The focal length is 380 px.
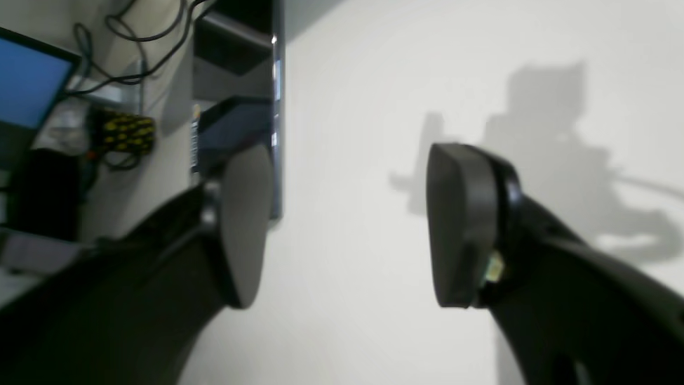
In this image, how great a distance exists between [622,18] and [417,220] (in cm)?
19.4

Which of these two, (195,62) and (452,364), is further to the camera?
(195,62)

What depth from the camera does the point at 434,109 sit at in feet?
1.050

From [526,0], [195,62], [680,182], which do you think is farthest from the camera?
[195,62]

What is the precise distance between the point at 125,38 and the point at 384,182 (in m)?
0.971

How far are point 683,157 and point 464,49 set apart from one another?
6.60 inches

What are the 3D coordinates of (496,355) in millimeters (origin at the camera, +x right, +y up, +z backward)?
(109, -115, -261)

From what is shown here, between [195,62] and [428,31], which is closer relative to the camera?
[428,31]

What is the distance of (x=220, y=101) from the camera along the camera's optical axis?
0.593 m

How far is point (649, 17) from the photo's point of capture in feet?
0.688

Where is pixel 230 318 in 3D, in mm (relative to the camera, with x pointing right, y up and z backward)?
(-168, -191, -582)

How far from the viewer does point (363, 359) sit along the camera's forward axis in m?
0.359

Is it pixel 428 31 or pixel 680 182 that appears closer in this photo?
pixel 680 182

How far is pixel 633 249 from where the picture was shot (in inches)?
8.15

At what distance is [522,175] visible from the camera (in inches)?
10.18

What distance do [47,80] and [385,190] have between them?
2.209 feet

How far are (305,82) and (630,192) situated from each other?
0.360 metres

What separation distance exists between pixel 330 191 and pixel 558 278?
0.356 metres

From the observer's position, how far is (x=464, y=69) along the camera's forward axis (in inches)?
11.87

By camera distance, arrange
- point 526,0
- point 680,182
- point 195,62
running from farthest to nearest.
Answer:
point 195,62, point 526,0, point 680,182

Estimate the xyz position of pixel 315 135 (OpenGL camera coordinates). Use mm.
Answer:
(-30, 66, -448)

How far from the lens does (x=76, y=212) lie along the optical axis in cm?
121.9

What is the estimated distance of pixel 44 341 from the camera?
5.0 cm
